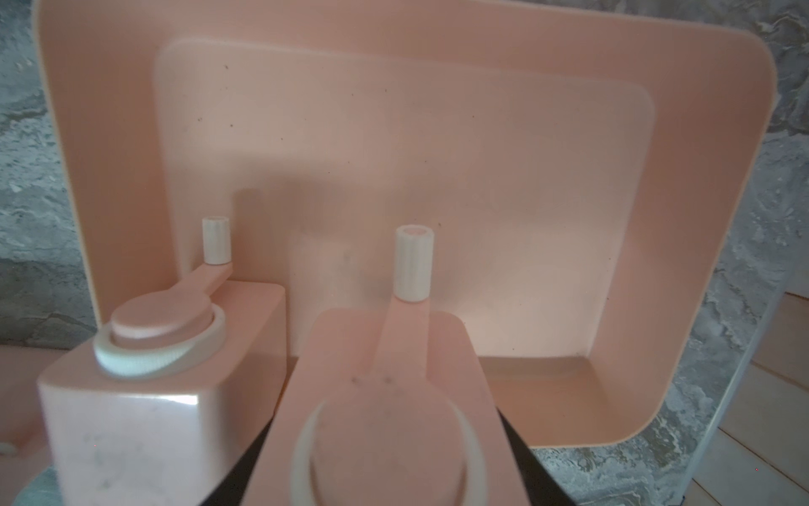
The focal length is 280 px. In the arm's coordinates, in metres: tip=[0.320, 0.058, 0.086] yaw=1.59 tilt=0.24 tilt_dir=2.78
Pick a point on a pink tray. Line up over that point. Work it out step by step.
Pink tray: at (560, 134)
Where the gripper would land: (378, 309)
Offset right in the image ≈ 0.097 m
Offset up in the image ≈ 0.093 m
Image right, in the arm's axes = (cos(yaw), sin(yaw)) = (cos(1.59), sin(1.59)) = (-0.019, 1.000)
Image up, in the arm's axes = (-sin(yaw), cos(yaw)) = (-1.000, -0.019)
Move = offset right × image right + offset up × image up = 0.097 × (-0.019, 1.000) + 0.093 × (-1.000, -0.019) = (-0.095, 0.095) m
Goal = tip + move = (0.320, 0.058) + (-0.095, 0.095) = (0.225, 0.153) m
Length of the move = √((-0.095)² + 0.095²) = 0.134 m
Lined up to begin with (within 0.02 m)? 0.134 ≥ 0.02, so no
